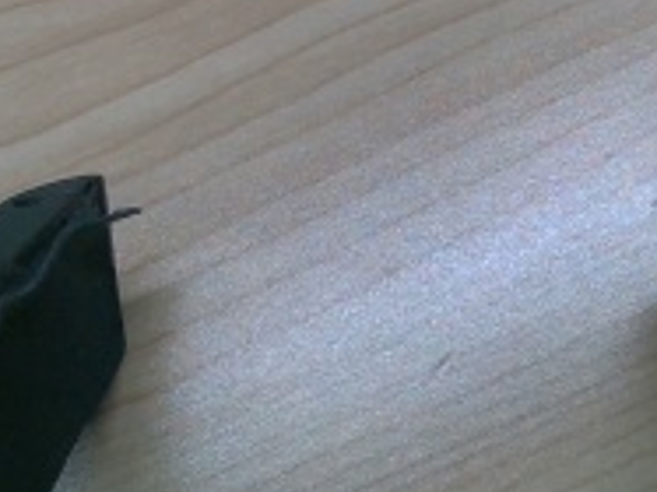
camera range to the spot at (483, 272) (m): 0.11
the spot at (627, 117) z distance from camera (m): 0.12
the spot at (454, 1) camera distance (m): 0.13
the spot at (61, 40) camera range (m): 0.13
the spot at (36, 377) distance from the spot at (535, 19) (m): 0.10
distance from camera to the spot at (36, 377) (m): 0.08
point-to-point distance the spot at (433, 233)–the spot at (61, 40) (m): 0.07
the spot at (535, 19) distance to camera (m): 0.13
